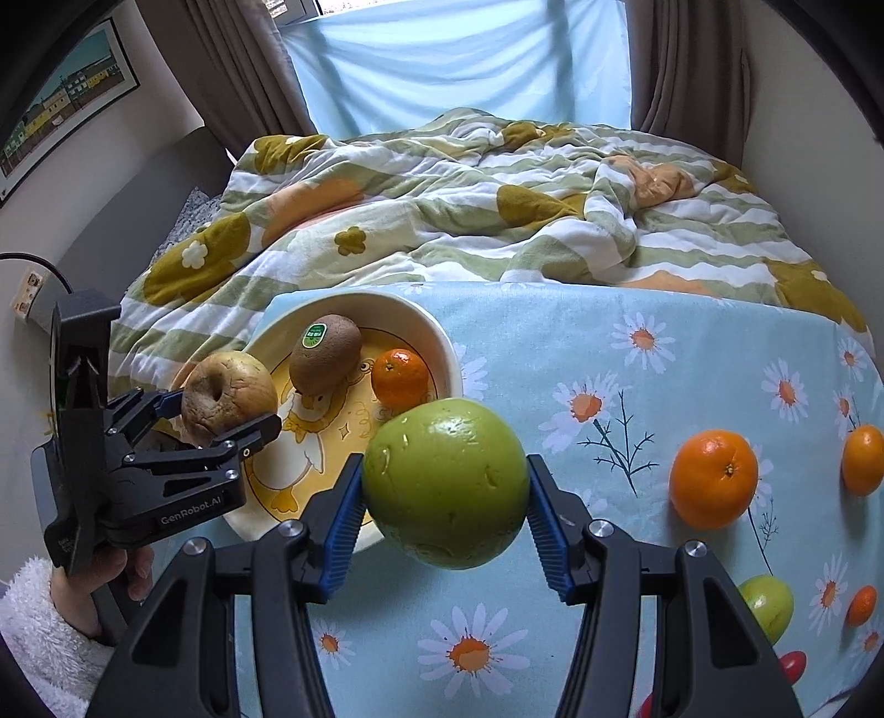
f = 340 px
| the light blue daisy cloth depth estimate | 202 millimeters. |
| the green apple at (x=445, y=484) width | 50 millimeters. |
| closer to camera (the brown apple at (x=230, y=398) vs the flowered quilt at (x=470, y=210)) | The brown apple. |
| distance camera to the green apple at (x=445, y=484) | 85 millimeters. |
